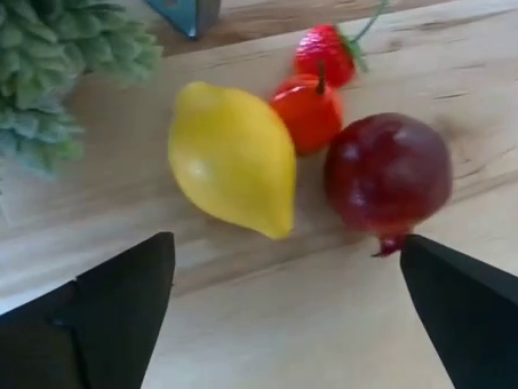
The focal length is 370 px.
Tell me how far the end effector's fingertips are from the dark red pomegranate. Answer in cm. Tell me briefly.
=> I'd put it at 5.2 cm.
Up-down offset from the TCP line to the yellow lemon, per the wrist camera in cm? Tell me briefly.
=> Around 2.4 cm up, I think.
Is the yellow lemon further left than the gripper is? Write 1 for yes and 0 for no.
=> 1
